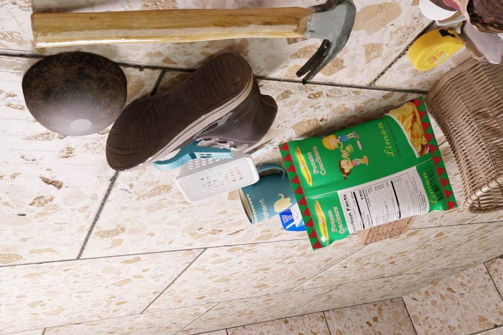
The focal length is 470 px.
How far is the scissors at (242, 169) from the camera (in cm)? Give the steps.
Edges: (191, 177), (282, 166)
Physical span across the view: about 16.1 cm
Span in the image = sqrt((282 - 191)^2 + (177 - 166)^2) = 92 px
Depth = focal length * physical span / span in the image = 470 * 16.1 / 92 = 82.3 cm
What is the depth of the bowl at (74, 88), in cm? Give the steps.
Edges: (23, 93), (127, 93)
Physical span across the view: about 12.3 cm
Span in the image = 127 - 23 = 104 px
Depth = focal length * physical span / span in the image = 470 * 12.3 / 104 = 55.6 cm
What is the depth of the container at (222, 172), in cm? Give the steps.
Edges: (176, 186), (254, 163)
Physical span across the view: about 13.4 cm
Span in the image = sqrt((254 - 176)^2 + (186 - 163)^2) = 81 px
Depth = focal length * physical span / span in the image = 470 * 13.4 / 81 = 77.8 cm
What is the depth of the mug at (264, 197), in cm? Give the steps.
Edges: (257, 166), (276, 214)
Physical span across the view: about 9.9 cm
Span in the image = sqrt((276 - 257)^2 + (214 - 166)^2) = 52 px
Depth = focal length * physical span / span in the image = 470 * 9.9 / 52 = 89.5 cm
